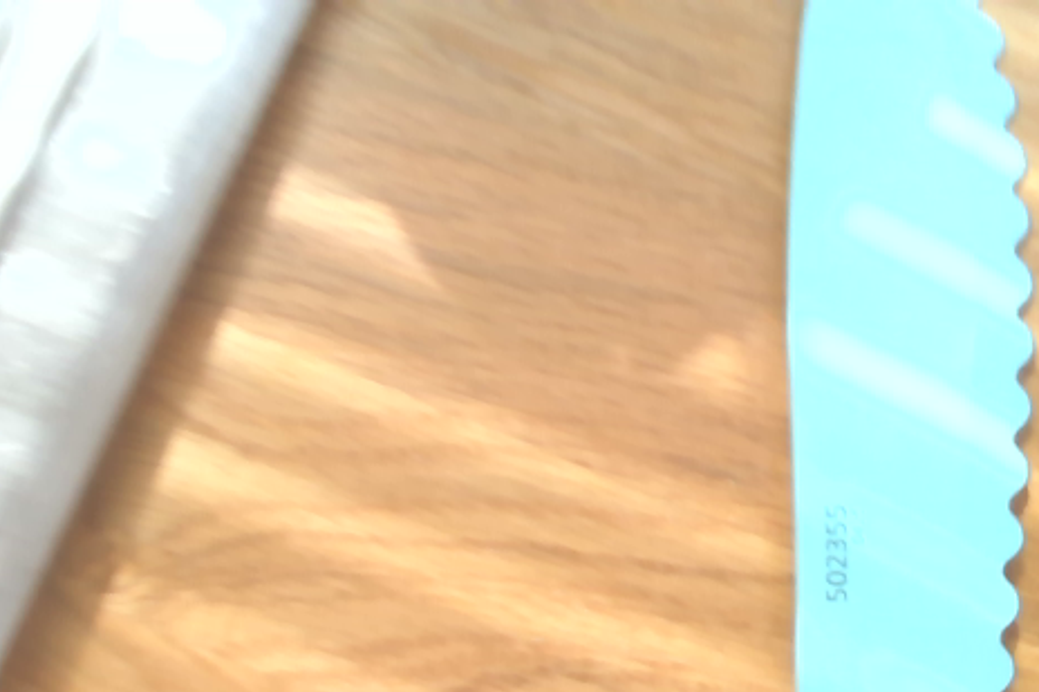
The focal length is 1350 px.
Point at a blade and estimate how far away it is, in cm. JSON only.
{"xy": [912, 346], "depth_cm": 21.4}
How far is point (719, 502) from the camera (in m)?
0.22
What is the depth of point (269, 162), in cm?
22.0
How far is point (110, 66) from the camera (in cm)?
21.2
